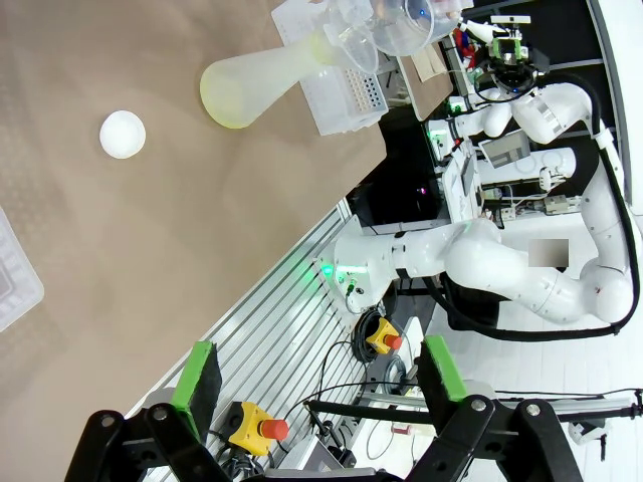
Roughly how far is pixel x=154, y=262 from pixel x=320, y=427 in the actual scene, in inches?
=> I get 22.5 in.
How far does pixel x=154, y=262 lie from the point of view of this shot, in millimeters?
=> Roughly 374 mm.
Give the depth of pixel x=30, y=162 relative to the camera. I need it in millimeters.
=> 260 mm, roughly.
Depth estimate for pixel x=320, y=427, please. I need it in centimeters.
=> Somewhere near 75.1 cm.
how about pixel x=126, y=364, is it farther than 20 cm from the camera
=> Yes.
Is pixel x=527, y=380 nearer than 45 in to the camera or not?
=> No.
